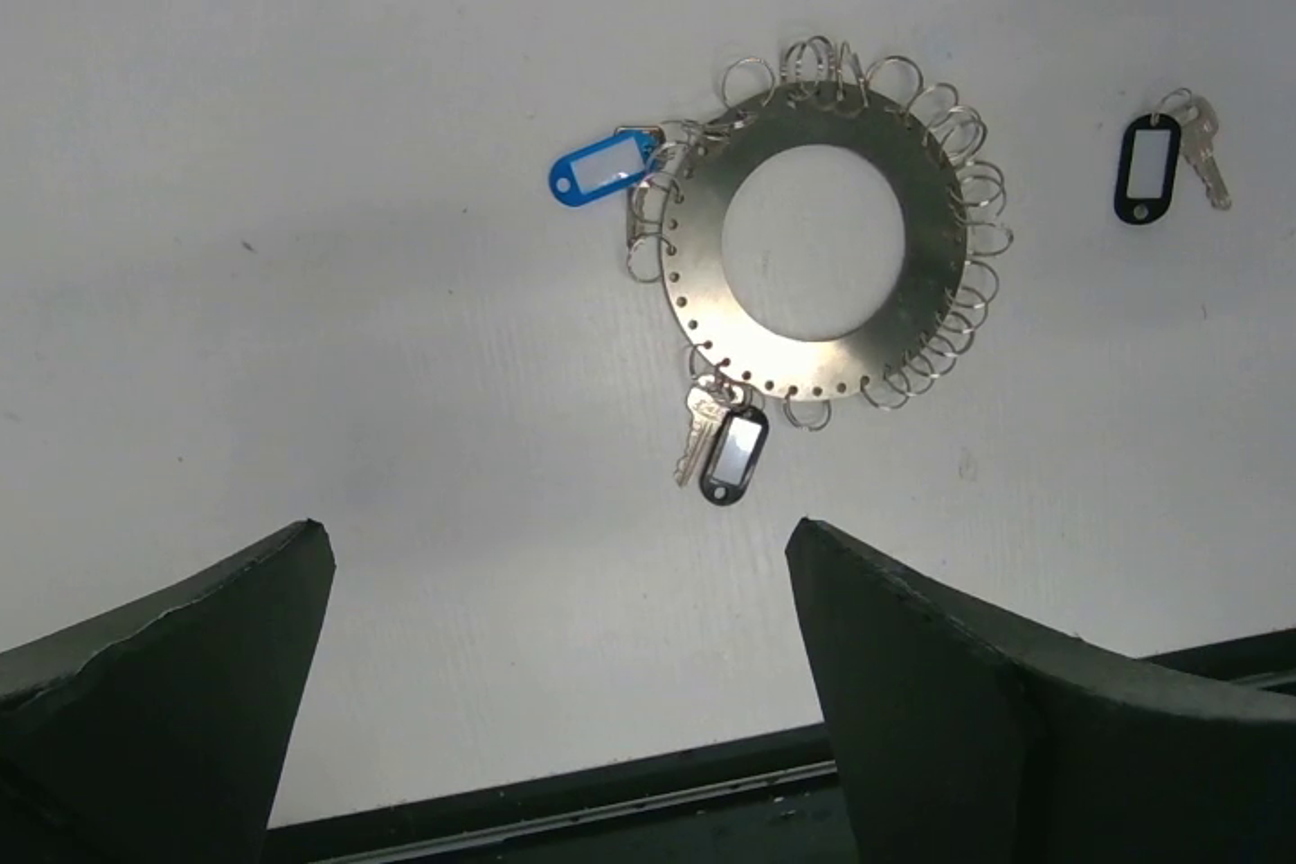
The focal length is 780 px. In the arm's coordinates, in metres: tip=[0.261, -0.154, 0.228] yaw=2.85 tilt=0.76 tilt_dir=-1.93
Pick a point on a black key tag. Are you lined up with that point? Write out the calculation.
Black key tag: at (1152, 139)
Spot straight below the gripper: (538, 427)
Offset right in the picture ~ 0.274 m
Offset up in the picture ~ 0.131 m
Picture right, in the arm's axes = (cos(yaw), sin(yaw)) = (cos(2.85), sin(2.85)) = (-0.958, 0.287)
Picture up, in the arm's axes = (-sin(yaw), cos(yaw)) = (-0.287, -0.958)
Move = offset right * picture right + offset up * picture up = 0.274 * (-0.958, 0.287) + 0.131 * (-0.287, -0.958) = (-0.300, -0.047) m
Target = tip + move = (0.261, -0.154) + (-0.300, -0.047) = (-0.039, -0.201) m
Length of the move = sqrt((-0.300)**2 + (-0.047)**2) = 0.304 m
Lined up (within 0.02 m)? 0.304 >= 0.02, so no
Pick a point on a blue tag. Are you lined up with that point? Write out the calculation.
Blue tag: at (602, 170)
Spot straight below the gripper: (538, 427)
Offset right in the picture ~ 0.027 m
Offset up in the picture ~ 0.114 m
Picture right, in the arm's axes = (cos(yaw), sin(yaw)) = (cos(2.85), sin(2.85)) = (-0.958, 0.287)
Picture up, in the arm's axes = (-sin(yaw), cos(yaw)) = (-0.287, -0.958)
Move = offset right * picture right + offset up * picture up = 0.027 * (-0.958, 0.287) + 0.114 * (-0.287, -0.958) = (-0.059, -0.101) m
Target = tip + move = (0.261, -0.154) + (-0.059, -0.101) = (0.202, -0.255) m
Length of the move = sqrt((-0.059)**2 + (-0.101)**2) = 0.117 m
Lined up (within 0.02 m)? 0.117 >= 0.02, so no
